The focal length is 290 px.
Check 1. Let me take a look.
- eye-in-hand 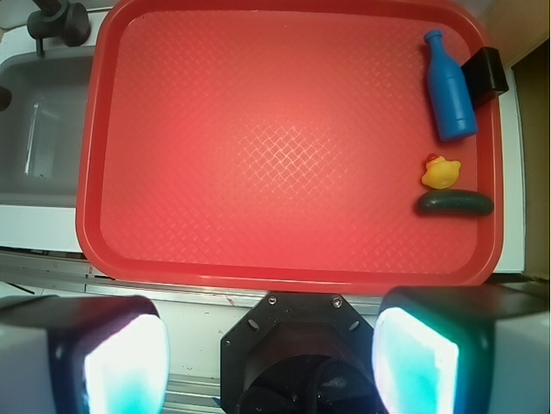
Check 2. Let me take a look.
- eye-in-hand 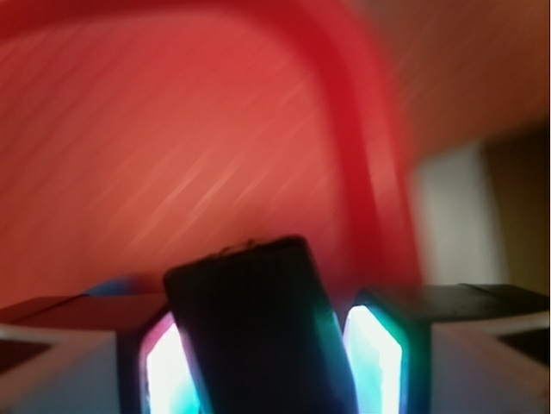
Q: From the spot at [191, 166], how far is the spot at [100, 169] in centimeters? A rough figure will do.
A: 3 centimetres
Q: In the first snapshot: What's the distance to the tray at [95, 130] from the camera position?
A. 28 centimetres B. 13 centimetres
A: A
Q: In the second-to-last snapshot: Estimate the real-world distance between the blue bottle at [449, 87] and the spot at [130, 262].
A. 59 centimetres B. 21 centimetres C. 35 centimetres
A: C
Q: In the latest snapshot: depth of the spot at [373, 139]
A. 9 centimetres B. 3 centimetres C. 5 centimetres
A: A
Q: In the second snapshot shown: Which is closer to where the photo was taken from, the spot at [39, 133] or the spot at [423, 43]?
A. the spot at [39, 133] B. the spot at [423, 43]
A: A
